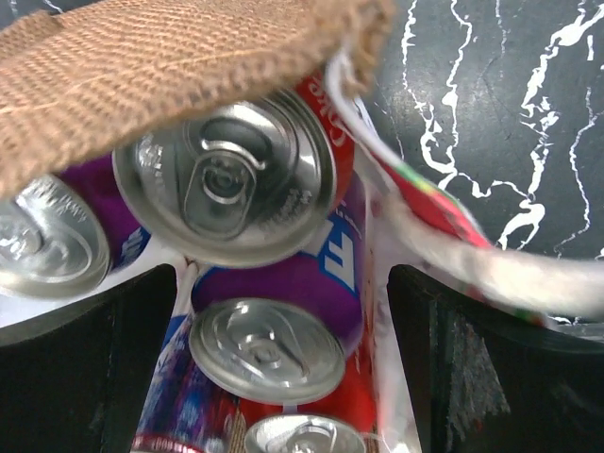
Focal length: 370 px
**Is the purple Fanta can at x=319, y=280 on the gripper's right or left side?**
right

